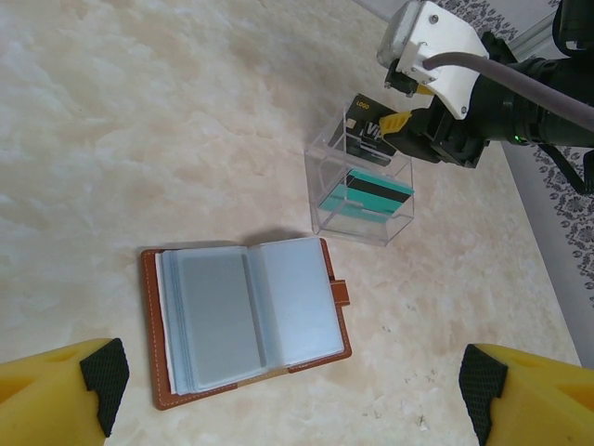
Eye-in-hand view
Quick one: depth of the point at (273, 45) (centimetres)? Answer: approximately 42.1 centimetres
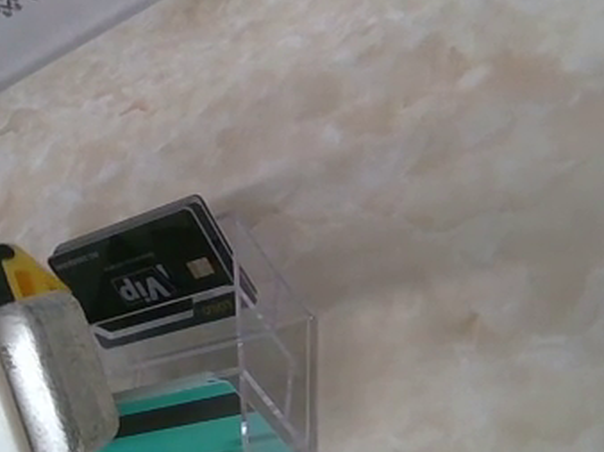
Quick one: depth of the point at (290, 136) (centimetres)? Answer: approximately 39.8 centimetres
